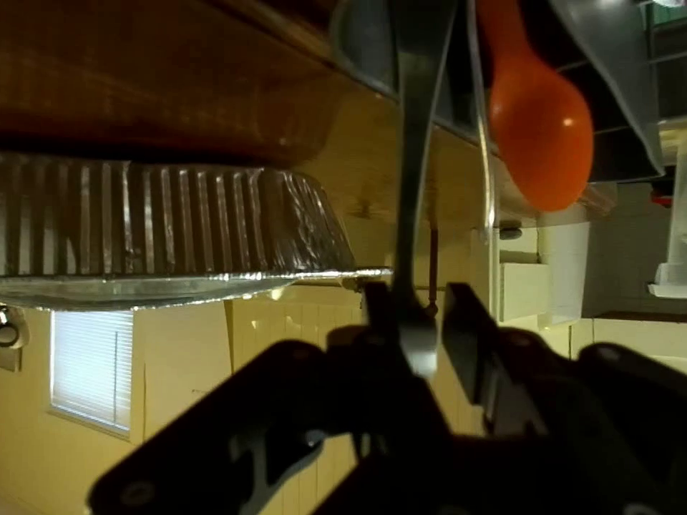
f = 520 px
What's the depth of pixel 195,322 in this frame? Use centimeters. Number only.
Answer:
248.5
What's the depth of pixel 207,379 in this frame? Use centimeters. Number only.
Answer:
245.8
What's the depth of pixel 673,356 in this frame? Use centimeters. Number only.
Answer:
111.2
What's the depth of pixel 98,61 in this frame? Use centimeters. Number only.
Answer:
16.0
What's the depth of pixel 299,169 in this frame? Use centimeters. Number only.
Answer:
32.5
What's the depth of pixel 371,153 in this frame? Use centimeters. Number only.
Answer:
28.8
